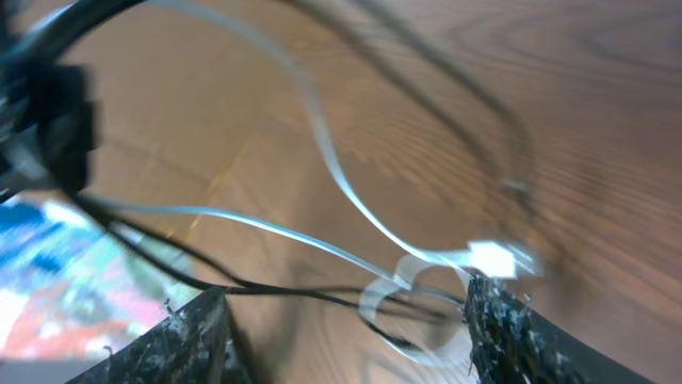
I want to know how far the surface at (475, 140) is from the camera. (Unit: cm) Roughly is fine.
Approximately 44 cm.
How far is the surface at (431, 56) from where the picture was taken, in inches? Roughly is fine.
Approximately 22 in.
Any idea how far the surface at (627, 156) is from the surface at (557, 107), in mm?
Approximately 92 mm.
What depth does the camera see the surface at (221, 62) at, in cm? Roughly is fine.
Approximately 88 cm.
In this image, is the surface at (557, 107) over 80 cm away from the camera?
No.
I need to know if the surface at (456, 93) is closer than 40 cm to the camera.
No.
